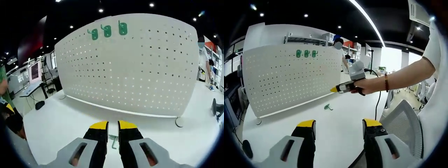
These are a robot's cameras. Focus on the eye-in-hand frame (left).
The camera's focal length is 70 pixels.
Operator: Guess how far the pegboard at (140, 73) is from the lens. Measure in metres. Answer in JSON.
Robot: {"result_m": 0.214}
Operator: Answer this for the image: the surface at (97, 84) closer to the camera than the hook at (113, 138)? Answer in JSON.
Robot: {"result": false}
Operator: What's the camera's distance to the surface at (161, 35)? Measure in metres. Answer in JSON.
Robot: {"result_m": 0.138}
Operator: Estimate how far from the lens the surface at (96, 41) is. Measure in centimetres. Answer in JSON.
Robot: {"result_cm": 22.0}
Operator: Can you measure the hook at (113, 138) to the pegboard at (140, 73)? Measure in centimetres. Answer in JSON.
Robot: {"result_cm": 21.9}
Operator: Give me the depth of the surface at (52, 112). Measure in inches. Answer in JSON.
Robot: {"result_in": 11.4}
